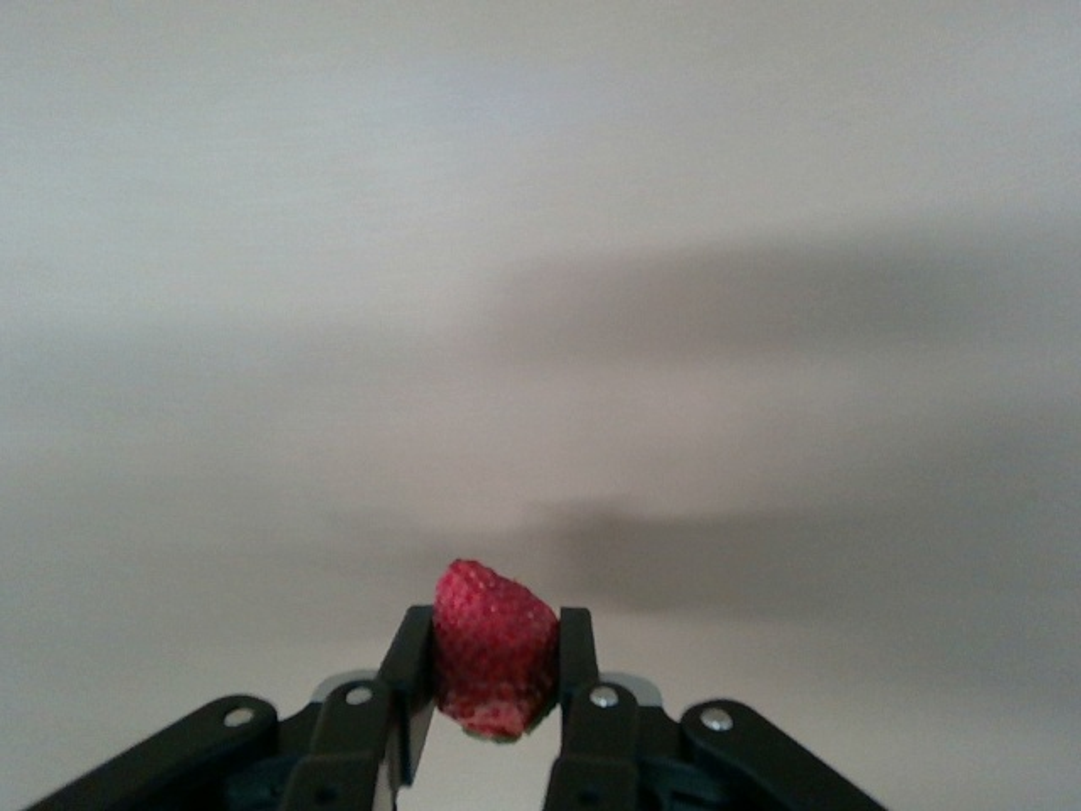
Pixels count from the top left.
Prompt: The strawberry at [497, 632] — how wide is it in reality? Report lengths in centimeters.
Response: 2.6 cm

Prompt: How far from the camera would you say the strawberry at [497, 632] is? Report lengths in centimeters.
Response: 13.9 cm

